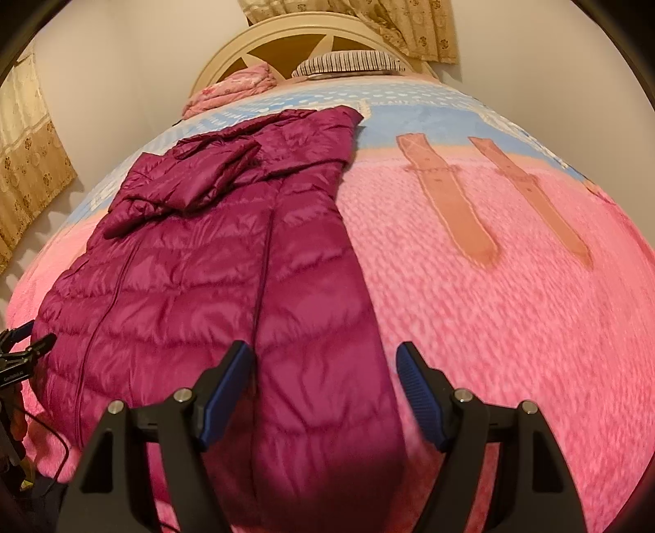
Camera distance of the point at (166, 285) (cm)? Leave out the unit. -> 15.6
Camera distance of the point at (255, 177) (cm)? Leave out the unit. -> 23.2
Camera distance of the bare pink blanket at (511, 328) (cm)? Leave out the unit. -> 10.6
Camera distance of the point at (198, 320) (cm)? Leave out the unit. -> 12.6
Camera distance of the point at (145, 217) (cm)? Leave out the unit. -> 22.4
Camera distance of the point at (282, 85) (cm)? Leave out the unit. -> 120.5
